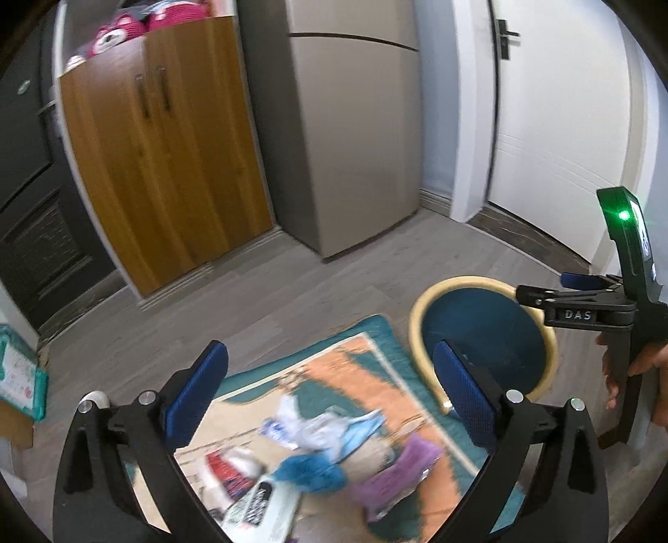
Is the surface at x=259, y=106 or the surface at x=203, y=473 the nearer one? the surface at x=203, y=473
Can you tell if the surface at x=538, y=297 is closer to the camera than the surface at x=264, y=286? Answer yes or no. yes
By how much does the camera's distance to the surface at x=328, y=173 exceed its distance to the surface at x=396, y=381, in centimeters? 40.4 cm
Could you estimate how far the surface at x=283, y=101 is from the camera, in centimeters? 60.9 cm
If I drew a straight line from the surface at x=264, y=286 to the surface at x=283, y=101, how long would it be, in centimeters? 60.2 cm
